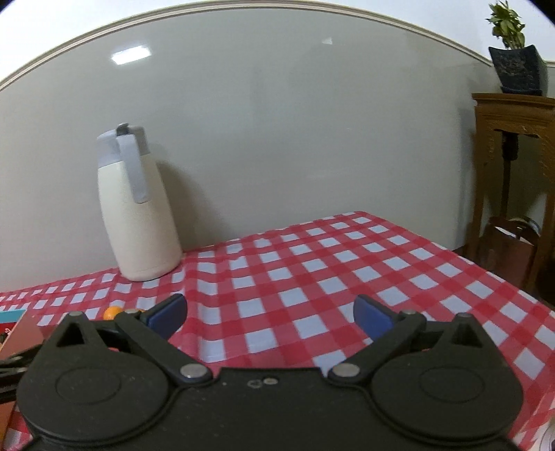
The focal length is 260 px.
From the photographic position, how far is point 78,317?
0.236 ft

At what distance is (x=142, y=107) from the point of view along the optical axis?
43.7 cm

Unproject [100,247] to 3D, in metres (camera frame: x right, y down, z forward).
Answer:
(-0.389, 0.027, 0.500)

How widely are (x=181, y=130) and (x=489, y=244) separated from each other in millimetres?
942

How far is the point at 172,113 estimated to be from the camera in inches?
18.07

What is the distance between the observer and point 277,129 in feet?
1.724

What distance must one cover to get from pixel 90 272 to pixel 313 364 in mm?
554

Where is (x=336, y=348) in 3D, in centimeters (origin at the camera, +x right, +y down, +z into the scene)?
(6.6, 11.2, 23.5)

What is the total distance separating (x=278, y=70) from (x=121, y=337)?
57.3 cm

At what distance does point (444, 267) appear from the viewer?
317mm

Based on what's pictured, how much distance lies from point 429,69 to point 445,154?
0.286 m

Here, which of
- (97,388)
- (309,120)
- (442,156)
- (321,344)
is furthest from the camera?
(442,156)

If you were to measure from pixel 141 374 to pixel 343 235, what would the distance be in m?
0.466

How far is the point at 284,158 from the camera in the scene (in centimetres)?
55.0

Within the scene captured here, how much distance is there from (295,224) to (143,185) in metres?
0.333

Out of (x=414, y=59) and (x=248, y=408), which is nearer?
(x=248, y=408)

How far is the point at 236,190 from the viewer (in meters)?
0.544

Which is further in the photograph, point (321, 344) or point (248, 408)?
point (321, 344)

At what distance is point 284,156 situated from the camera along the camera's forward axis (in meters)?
0.549

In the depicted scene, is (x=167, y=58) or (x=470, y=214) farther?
(x=470, y=214)

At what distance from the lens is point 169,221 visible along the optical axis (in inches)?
16.97

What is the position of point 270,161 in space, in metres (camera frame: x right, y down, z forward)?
(0.000, -0.161, 0.544)

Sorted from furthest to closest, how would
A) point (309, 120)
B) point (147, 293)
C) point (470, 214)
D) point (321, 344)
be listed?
point (470, 214)
point (309, 120)
point (147, 293)
point (321, 344)
